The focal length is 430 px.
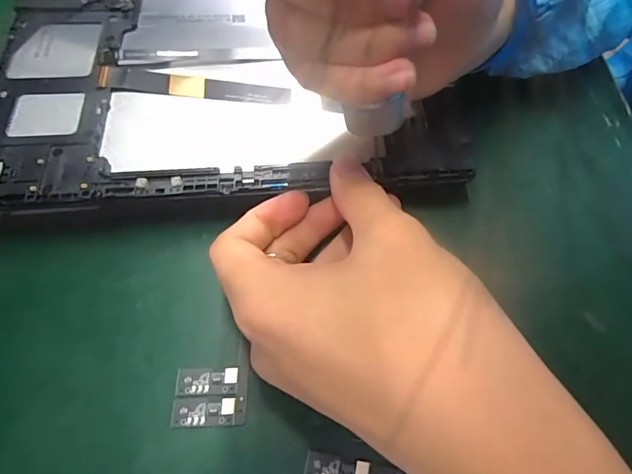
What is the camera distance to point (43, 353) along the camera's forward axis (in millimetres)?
202

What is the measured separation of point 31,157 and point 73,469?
0.453 feet

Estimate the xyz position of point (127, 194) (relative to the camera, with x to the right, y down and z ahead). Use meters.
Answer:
(-0.086, -0.020, 0.208)

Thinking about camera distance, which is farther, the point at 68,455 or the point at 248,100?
the point at 248,100

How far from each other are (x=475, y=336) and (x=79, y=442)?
0.535 feet

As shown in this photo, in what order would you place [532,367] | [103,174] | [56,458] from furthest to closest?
[103,174]
[56,458]
[532,367]

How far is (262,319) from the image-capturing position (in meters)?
0.147

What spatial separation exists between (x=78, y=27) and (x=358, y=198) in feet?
0.656

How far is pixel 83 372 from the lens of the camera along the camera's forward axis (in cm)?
19.9

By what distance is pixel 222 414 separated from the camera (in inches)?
7.52

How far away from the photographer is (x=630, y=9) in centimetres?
22.4

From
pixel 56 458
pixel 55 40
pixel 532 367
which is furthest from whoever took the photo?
pixel 55 40

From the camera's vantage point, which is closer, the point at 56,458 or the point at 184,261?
the point at 56,458

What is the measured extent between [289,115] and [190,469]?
0.166 meters

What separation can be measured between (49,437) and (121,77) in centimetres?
17.1

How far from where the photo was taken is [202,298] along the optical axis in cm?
21.4

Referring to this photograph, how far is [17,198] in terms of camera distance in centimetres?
20.9

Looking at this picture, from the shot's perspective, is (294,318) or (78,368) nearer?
(294,318)

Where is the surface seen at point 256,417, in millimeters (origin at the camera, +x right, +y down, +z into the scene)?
(-24, 75, 189)

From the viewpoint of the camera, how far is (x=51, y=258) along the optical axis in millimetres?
220

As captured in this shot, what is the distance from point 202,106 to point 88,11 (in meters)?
0.096

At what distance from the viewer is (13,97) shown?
23.3 cm

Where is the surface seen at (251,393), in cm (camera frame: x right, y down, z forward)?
(-2.7, 6.7, 19.3)
